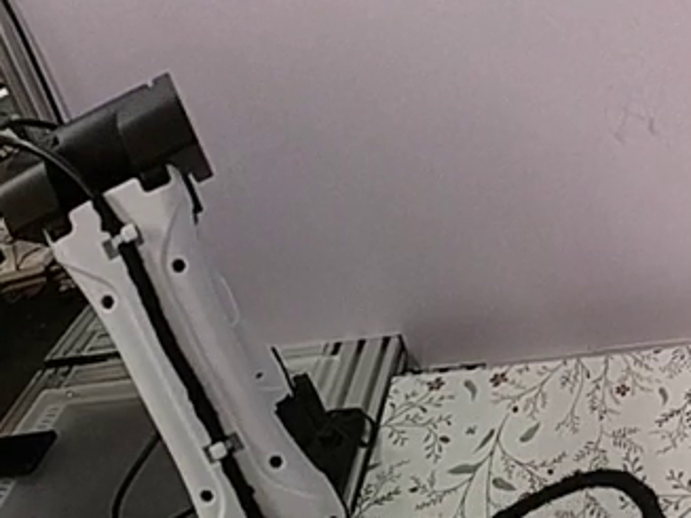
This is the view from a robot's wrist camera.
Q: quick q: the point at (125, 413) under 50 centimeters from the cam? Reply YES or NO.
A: NO
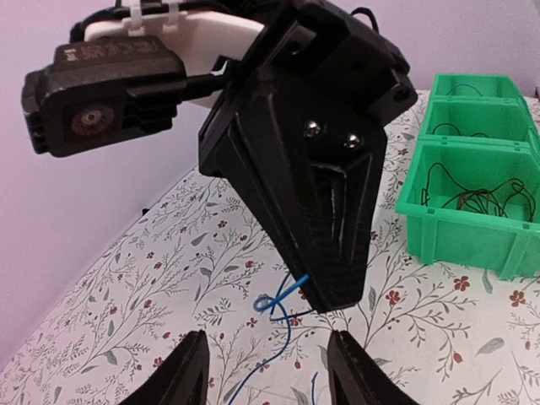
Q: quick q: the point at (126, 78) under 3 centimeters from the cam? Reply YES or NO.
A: NO
